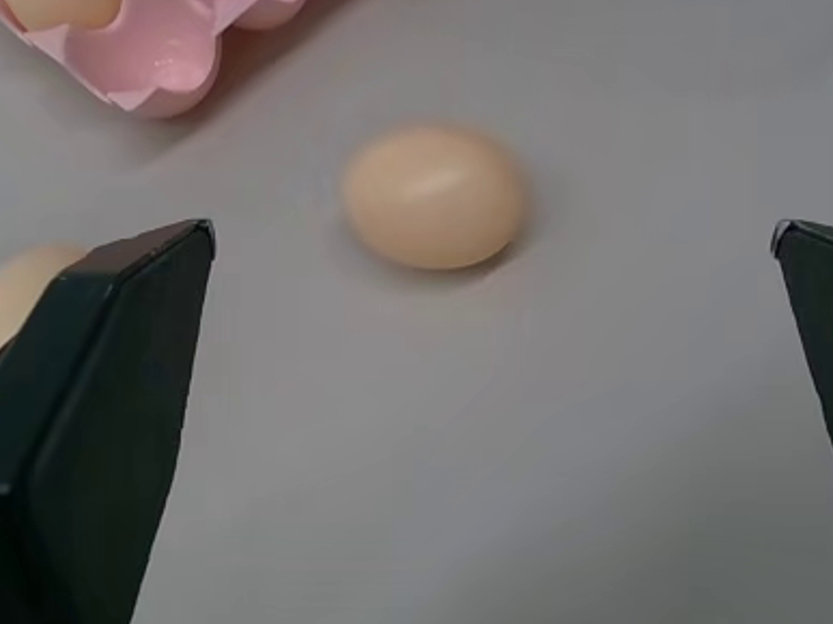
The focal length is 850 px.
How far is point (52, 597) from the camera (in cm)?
6.3
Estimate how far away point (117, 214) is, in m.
0.263
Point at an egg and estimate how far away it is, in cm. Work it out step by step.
Location: (435, 194)
Edge pixels: (343, 199), (528, 199)
Size in pixels = 528 - 343 = 185 px
Physical size ≈ 4.9 cm
Depth = focal length · physical size / size in pixels = 850 · 4.9 / 185 = 22.5 cm
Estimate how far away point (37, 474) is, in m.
0.060
